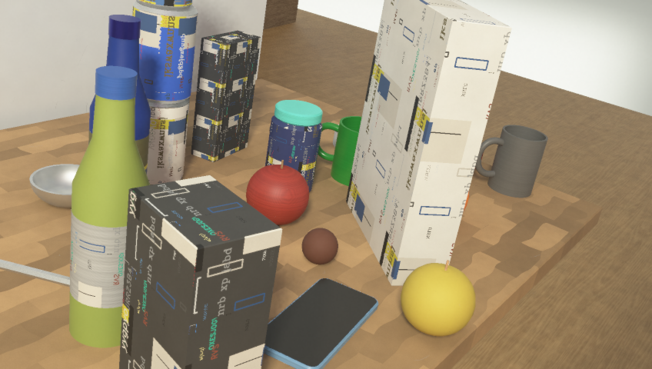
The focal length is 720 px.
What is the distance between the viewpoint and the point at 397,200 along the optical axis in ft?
2.50

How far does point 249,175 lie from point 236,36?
0.623ft

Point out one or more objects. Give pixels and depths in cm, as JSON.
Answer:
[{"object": "jar", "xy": [295, 137], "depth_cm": 88.8}, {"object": "ball", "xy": [320, 246], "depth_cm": 76.2}, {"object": "can", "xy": [166, 52], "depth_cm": 82.1}, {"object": "box", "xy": [423, 128], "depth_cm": 70.7}]

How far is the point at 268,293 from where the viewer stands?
1.666 feet

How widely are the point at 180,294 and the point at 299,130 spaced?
0.44 meters

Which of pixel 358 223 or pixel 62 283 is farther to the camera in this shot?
pixel 358 223

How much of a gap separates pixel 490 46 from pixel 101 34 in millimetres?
647

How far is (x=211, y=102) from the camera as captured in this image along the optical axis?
963 millimetres

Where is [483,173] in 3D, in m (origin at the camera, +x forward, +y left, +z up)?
(1.056, -0.231, 0.016)

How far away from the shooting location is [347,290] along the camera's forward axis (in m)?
0.73

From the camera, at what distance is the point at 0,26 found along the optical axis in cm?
94.6

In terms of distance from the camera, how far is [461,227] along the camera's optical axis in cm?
93.2

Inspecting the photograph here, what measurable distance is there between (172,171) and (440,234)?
1.143ft

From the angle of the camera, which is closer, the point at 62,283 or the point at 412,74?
the point at 62,283

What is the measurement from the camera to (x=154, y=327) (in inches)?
20.11

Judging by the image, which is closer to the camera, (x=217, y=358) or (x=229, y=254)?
(x=229, y=254)

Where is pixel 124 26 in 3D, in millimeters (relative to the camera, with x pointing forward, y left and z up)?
(682, 192, 150)

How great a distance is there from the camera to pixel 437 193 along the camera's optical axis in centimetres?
73.1
